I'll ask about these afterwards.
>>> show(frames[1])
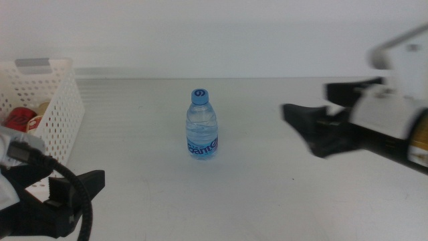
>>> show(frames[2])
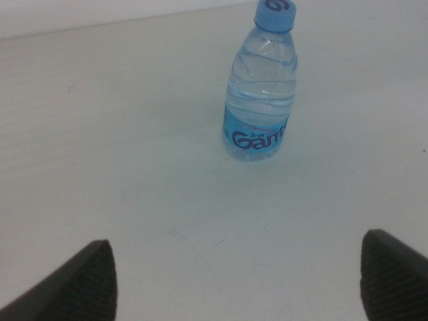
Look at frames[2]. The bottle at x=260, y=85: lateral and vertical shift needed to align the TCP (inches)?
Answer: 0.9 in to the right, 0.3 in up
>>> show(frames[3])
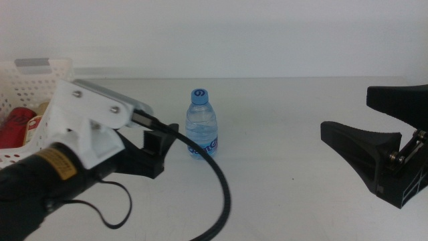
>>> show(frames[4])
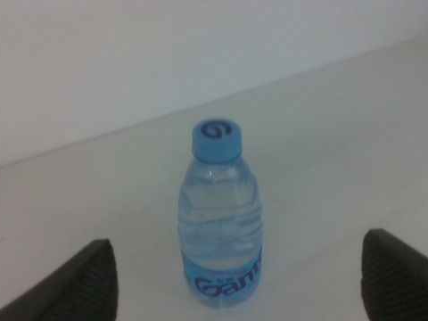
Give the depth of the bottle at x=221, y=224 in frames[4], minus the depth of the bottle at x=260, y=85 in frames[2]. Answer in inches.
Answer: -3.1 in
